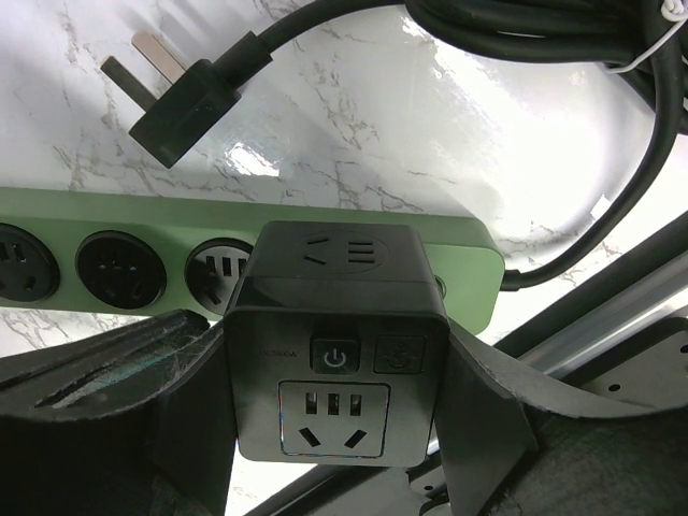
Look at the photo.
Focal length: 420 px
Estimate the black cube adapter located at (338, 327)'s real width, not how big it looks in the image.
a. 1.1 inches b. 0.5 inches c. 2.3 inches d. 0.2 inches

c

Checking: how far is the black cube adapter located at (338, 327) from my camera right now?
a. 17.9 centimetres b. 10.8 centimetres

b

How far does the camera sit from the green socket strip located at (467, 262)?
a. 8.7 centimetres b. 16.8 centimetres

b

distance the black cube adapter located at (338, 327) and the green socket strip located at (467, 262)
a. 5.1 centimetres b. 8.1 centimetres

b

